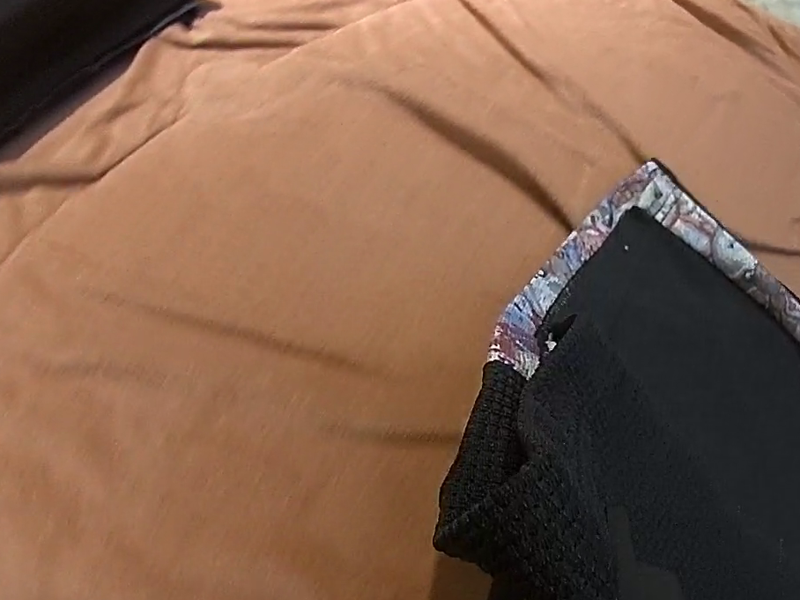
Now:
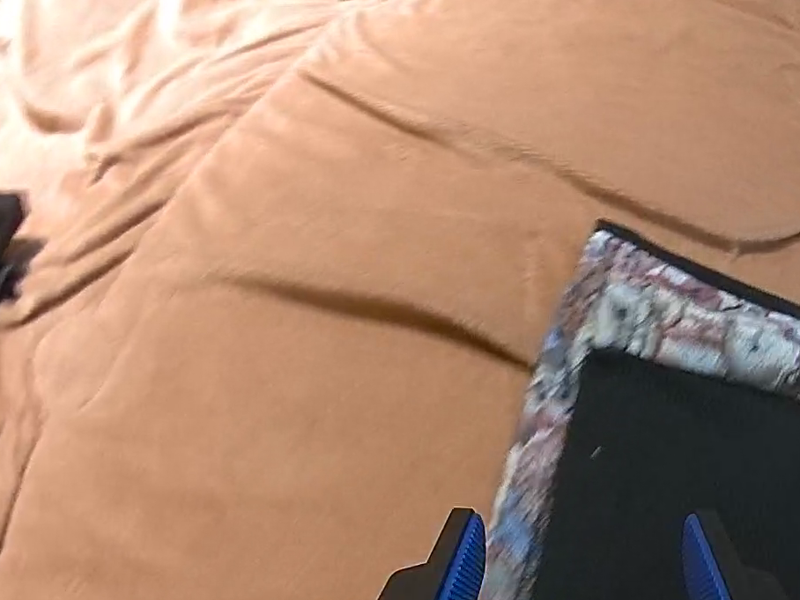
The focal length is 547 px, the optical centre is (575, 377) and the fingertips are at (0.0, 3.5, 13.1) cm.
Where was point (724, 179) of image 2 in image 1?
[727, 197]
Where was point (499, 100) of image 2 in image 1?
[589, 80]
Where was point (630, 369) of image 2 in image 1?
[651, 227]
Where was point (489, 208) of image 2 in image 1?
[569, 136]
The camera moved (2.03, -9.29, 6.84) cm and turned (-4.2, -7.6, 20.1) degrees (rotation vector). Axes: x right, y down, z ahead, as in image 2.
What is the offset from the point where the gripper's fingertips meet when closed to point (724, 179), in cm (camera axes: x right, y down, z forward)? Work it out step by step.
Same point in image 1: (727, 197)
Lens distortion: too large to triangulate
Depth by eye ≈ 29.1 cm
Right of the camera ≈ 8.6 cm
Down from the camera ≈ -11.4 cm
Offset = (right, down, depth) - fingertips = (8.6, -11.4, 29.1) - (0.0, 3.5, 13.1) = (8.6, -14.9, 16.0) cm
Between the fingers? no
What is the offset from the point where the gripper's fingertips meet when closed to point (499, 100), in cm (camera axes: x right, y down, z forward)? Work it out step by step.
Same point in image 1: (589, 80)
Lens distortion: too large to triangulate
Depth by eye ≈ 28.2 cm
Right of the camera ≈ -4.4 cm
Down from the camera ≈ -15.8 cm
Offset = (right, down, depth) - fingertips = (-4.4, -15.8, 28.2) - (0.0, 3.5, 13.1) = (-4.4, -19.3, 15.1) cm
Between the fingers? no
